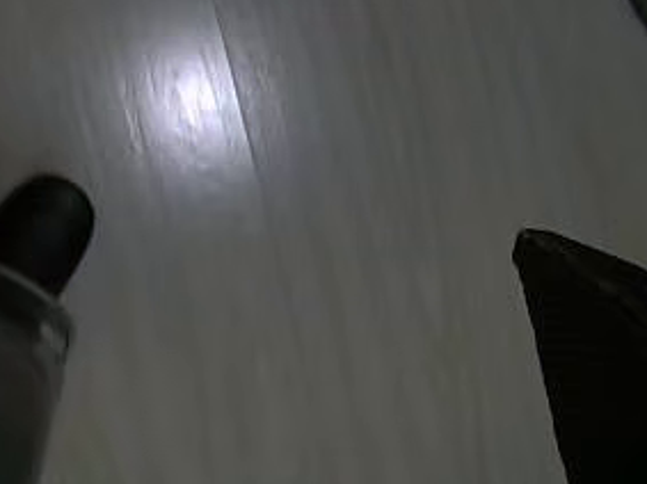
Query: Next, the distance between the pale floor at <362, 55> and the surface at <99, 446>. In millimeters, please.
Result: Around 315 millimeters, point to point.
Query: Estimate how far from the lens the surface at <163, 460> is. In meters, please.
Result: 0.641 meters from the camera.
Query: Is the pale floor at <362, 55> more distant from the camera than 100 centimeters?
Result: No
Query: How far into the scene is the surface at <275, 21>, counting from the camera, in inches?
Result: Roughly 24.0 inches from the viewpoint.
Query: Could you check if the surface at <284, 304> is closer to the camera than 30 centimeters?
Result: No
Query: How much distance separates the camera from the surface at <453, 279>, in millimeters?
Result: It's about 670 millimeters away.
